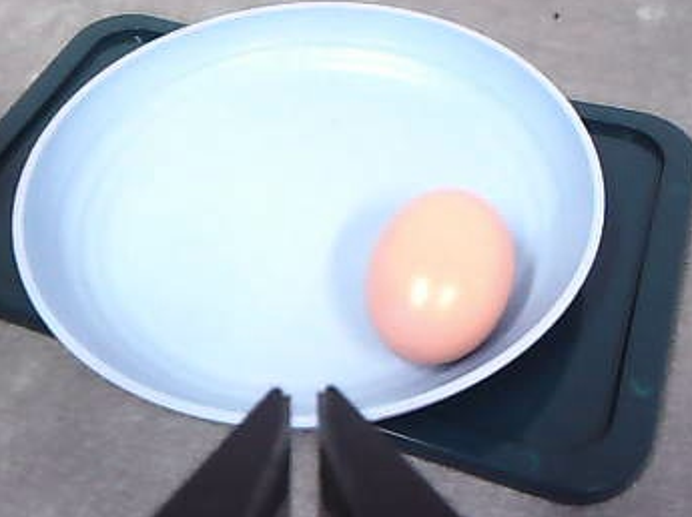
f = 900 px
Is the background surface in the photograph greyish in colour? Yes, it is.
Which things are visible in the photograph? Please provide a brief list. Egg, light blue plate, dark tray, gripper fingers
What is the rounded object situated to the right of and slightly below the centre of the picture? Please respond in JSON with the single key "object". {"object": "egg"}
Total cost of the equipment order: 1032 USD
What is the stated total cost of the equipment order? 1032 USD
Looking at this photo, what's the depth of the surface at 450,401? Use cm. About 28.3 cm
